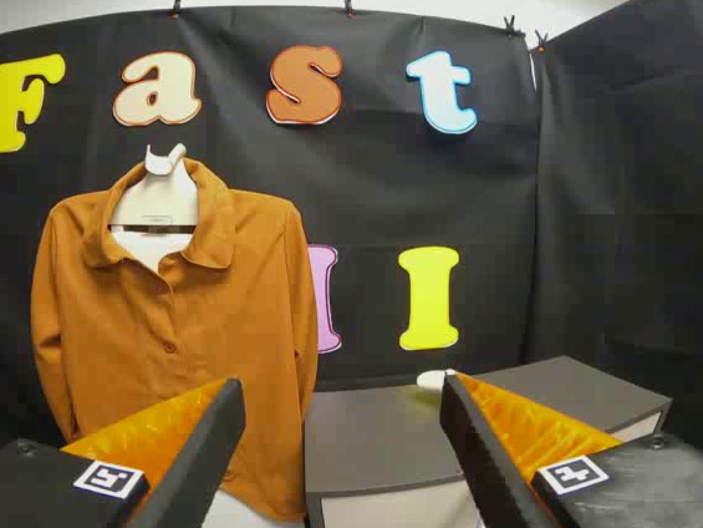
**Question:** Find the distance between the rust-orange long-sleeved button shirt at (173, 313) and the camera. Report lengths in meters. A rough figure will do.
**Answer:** I'd say 0.54m.

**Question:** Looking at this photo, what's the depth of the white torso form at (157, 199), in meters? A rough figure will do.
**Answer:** The white torso form at (157, 199) sits about 0.55m away.

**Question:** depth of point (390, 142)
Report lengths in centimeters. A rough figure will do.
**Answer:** About 103cm from the camera.

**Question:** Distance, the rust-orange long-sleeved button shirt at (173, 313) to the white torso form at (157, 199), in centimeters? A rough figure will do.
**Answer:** I get 19cm.

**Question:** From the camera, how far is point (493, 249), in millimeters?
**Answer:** I'd estimate 1129mm.

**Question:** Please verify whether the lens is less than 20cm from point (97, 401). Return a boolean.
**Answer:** false

